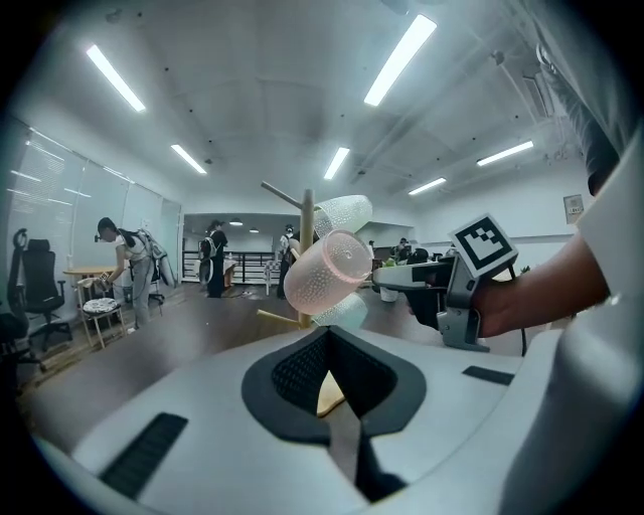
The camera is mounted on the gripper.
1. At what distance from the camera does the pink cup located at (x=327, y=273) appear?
0.13 m
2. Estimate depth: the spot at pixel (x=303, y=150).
3.35 m
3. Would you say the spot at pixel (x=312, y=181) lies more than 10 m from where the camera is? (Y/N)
N
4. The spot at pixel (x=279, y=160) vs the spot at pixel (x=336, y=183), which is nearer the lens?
The spot at pixel (x=279, y=160)
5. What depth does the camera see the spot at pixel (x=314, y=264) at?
0.14 m
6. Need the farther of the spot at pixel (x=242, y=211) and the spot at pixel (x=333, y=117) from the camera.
The spot at pixel (x=242, y=211)
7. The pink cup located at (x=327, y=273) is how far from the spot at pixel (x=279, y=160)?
4.60 m
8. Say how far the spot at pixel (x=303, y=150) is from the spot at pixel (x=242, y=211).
2.38 m
